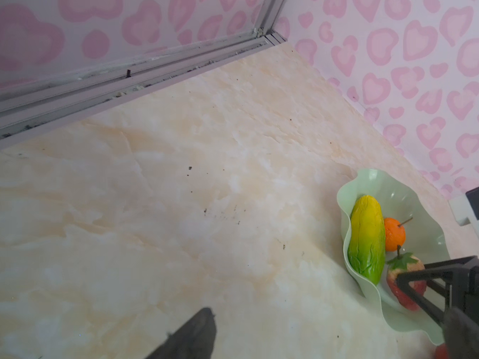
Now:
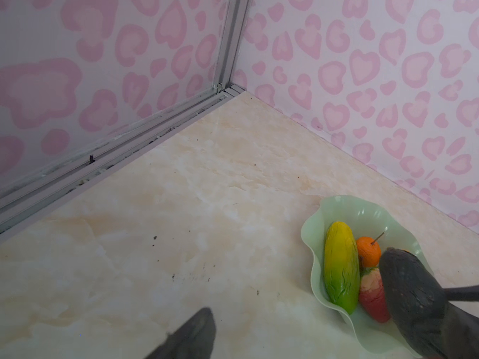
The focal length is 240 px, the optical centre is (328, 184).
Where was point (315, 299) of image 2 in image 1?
[339, 267]
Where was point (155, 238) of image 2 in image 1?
[190, 168]
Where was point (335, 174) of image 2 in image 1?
[365, 149]
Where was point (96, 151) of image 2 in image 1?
[134, 67]
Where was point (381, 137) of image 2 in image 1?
[417, 121]
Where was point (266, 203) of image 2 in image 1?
[299, 161]
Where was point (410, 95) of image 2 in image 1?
[460, 83]
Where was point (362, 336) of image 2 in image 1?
[385, 312]
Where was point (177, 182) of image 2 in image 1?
[215, 117]
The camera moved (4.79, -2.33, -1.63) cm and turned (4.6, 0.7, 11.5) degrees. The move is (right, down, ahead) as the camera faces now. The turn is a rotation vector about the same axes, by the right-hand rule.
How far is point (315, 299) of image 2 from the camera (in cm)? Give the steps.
Same point in image 1: (339, 267)
Lens distortion: small, but non-square pixels can throw off triangulation
Estimated depth ≈ 32.9 cm
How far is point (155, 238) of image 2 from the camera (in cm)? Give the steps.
Same point in image 1: (190, 168)
Lens distortion: small
With the camera's turn undone = (190, 168) rotated by (-4.6, -0.7, -11.5) degrees = (187, 216)
Parallax in x = 187 - 155 = 32 px
Pixels from centre = 187 - 328 = -141 px
Depth = (focal length * move right - pixels from centre * move ahead) / parallax = (240 * 4.79 - (-141) * (-1.63)) / 32 = (1149.6 - 229.83) / 32 = 919.77 / 32 = 28.7 cm
